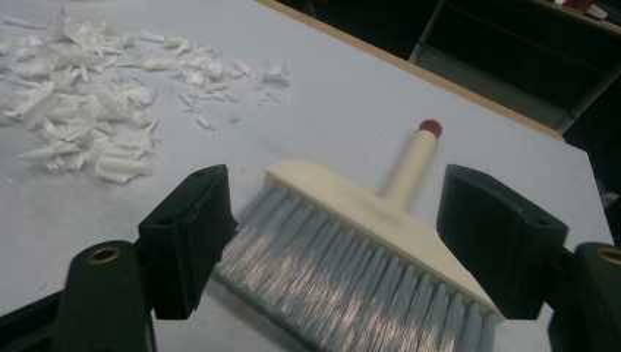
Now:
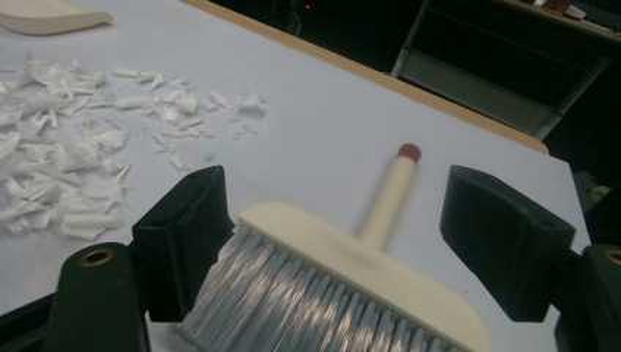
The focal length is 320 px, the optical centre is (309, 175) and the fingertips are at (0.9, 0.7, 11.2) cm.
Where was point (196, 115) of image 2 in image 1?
[221, 80]
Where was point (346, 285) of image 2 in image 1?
[371, 239]
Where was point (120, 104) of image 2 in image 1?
[148, 65]
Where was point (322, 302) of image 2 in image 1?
[346, 257]
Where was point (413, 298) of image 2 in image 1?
[436, 254]
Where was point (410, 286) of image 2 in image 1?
[433, 245]
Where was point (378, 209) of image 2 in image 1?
[400, 177]
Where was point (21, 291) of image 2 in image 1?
[57, 223]
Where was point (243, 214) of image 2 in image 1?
[271, 168]
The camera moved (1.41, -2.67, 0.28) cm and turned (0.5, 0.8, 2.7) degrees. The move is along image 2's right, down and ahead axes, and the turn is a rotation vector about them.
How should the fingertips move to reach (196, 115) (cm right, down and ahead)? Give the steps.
Same point in image 1: (221, 80)
Lens distortion: small
Corrected for the turn = (221, 80) rotated by (-0.5, -0.8, -2.7) degrees = (212, 87)
Parallax in y = 87 - 115 = -28 px
Pixels from centre = 87 - 175 = -88 px
Depth = (focal length * move down - pixels from centre * move ahead) / parallax = (320 * (-2.67) - (-88) * 0.28) / (-28) = (-854.4 - (-24.64)) / (-28) = -829.76 / (-28) = 29.6 cm
Right of the camera = (x - centre x) * depth / focal length = (196 - 309) * 29.6 / 320 = -10.5 cm
Down from the camera = (y - centre y) * depth / focal length = (115 - 175) * 29.6 / 320 = -5.5 cm
From the fingertips = (right, down, depth) - fingertips = (-10.5, -5.5, 29.6) - (0.9, 0.7, 11.2) = (-11.4, -6.2, 18.4) cm
Is that point where the fingertips would close? no
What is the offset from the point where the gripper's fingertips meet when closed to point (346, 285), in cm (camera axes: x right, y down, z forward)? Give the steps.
Same point in image 1: (371, 239)
Lens distortion: small
Corrected for the turn = (371, 239) rotated by (-0.5, -0.8, -2.7) degrees = (369, 239)
Parallax in y = 239 - 285 = -46 px
Pixels from centre = 239 - 175 = 64 px
Depth = (focal length * move down - pixels from centre * move ahead) / parallax = (320 * (-2.67) - 64 * 0.28) / (-46) = (-854.4 - 17.92) / (-46) = -872.32 / (-46) = 19.0 cm
Right of the camera = (x - centre x) * depth / focal length = (346 - 309) * 19.0 / 320 = 2.2 cm
Down from the camera = (y - centre y) * depth / focal length = (285 - 175) * 19.0 / 320 = 6.5 cm
From the fingertips = (right, down, depth) - fingertips = (2.2, 6.5, 19.0) - (0.9, 0.7, 11.2) = (1.3, 5.8, 7.8) cm
Is that point where the fingertips would close? no
